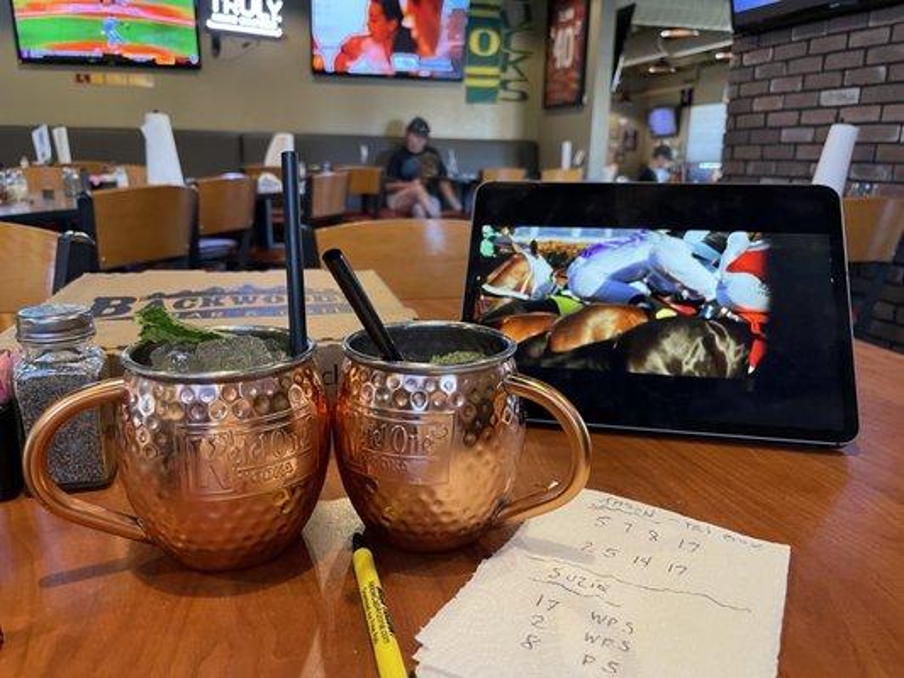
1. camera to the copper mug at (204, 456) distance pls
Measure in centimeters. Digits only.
40.4
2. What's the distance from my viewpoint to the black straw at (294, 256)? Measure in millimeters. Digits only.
436
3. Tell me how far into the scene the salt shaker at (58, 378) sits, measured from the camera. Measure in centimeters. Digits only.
49.6
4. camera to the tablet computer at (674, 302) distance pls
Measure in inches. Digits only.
23.4
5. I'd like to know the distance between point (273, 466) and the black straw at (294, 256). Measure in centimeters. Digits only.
9.5
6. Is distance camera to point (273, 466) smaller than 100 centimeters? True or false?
True
